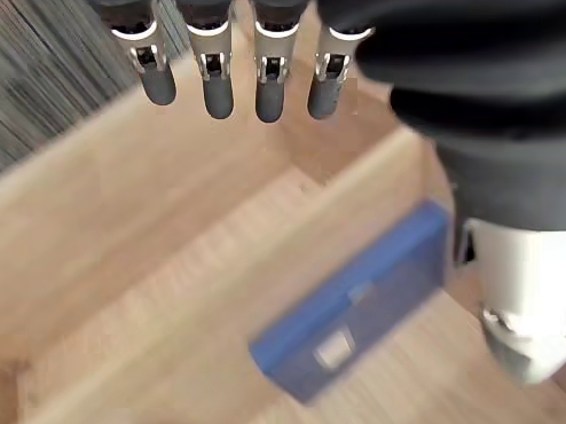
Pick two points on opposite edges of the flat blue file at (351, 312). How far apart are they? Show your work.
True span ≈ 28.7 cm
Edges: (269, 380), (446, 236)
Span in the image = √((446 - 269)² + (380 - 236)²) = 228 px
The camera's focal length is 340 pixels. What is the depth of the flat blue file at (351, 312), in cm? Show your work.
Depth = focal length × true span / span in the image = 340 × 28.7 / 228 = 42.8 cm
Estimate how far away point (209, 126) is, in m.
0.660
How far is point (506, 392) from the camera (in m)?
0.502
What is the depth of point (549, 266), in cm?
9.5
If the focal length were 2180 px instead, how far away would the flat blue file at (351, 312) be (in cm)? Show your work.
Depth = focal length × true span / span in the image = 2180 × 28.7 / 228 = 274.4 cm
